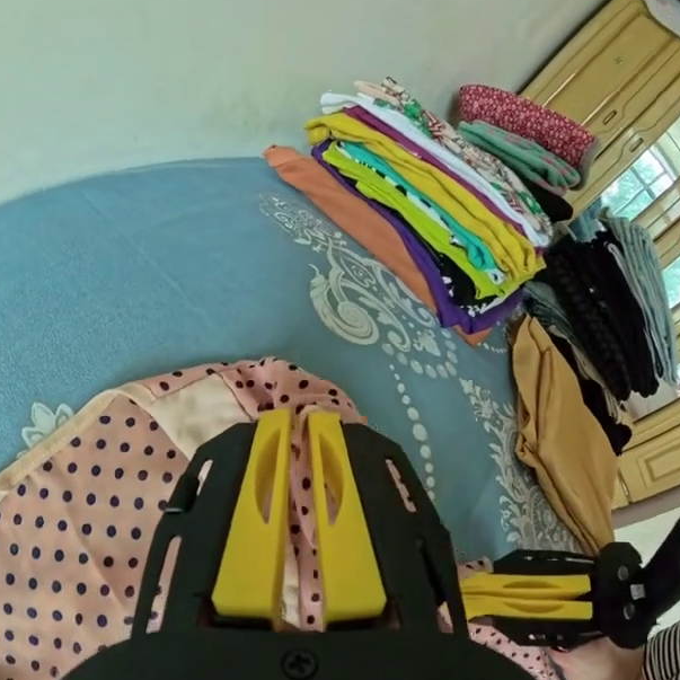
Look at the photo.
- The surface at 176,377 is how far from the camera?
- ~226 mm
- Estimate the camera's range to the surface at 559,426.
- ~484 mm
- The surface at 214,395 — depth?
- ~230 mm
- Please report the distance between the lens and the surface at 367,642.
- ~39 mm
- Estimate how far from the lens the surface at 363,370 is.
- ~364 mm
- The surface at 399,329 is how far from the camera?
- ~454 mm
